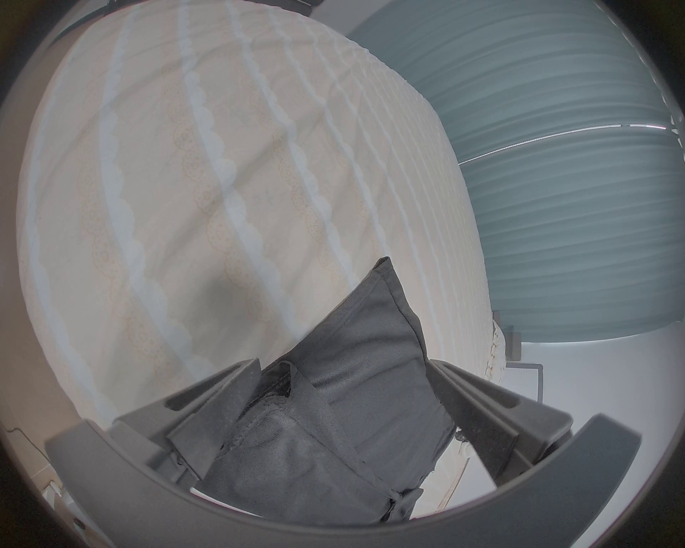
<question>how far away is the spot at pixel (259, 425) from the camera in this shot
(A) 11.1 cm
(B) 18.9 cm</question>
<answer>A</answer>
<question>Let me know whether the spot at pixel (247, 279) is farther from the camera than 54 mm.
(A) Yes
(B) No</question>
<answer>A</answer>
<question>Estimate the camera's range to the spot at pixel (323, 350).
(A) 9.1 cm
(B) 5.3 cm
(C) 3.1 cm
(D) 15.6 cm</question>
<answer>D</answer>
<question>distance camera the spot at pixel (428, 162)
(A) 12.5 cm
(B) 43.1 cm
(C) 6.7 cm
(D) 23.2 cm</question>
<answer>B</answer>
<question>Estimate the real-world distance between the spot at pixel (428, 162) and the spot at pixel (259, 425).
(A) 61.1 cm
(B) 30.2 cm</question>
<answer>A</answer>
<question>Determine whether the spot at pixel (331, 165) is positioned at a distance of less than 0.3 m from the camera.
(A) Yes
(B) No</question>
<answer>A</answer>
